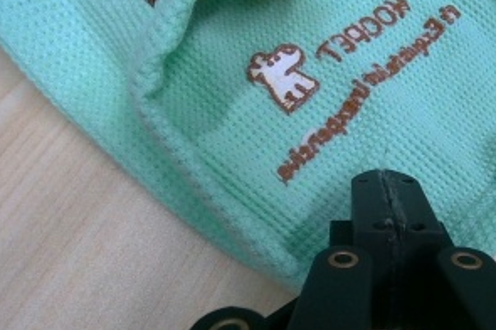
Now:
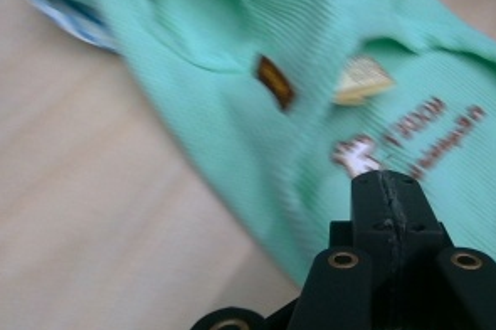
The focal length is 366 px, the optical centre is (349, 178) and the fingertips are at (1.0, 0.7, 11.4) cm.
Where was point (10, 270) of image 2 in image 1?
out of view
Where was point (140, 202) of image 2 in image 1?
out of view
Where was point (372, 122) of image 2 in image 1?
[303, 28]
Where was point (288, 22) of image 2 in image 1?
out of view
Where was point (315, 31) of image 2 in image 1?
out of view
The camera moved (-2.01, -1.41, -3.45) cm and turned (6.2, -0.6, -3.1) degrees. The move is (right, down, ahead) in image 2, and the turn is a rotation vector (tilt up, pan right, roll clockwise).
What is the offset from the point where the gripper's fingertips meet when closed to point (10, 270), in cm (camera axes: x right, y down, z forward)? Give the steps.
Match in image 1: out of view, so can't triangulate
Estimated depth ~ 12.7 cm
Right of the camera = (x - centre x) * depth / focal length = (10 - 349) * 12.7 / 366 = -11.8 cm
Down from the camera = (y - centre y) * depth / focal length = (270 - 178) * 12.7 / 366 = 3.2 cm
From the fingertips = (right, down, depth) - fingertips = (-11.8, 3.2, 12.7) - (1.0, 0.7, 11.4) = (-12.8, 2.5, 1.3) cm
Would closing now pinch that exact spot? no
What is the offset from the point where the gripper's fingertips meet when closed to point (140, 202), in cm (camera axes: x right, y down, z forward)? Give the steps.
Match in image 1: out of view, so can't triangulate
Estimated depth ~ 14.2 cm
Right of the camera = (x - centre x) * depth / focal length = (140 - 349) * 14.2 / 366 = -8.1 cm
Down from the camera = (y - centre y) * depth / focal length = (202 - 178) * 14.2 / 366 = 0.9 cm
From the fingertips = (right, down, depth) - fingertips = (-8.1, 0.9, 14.2) - (1.0, 0.7, 11.4) = (-9.1, 0.2, 2.8) cm
Would closing now pinch that exact spot? no
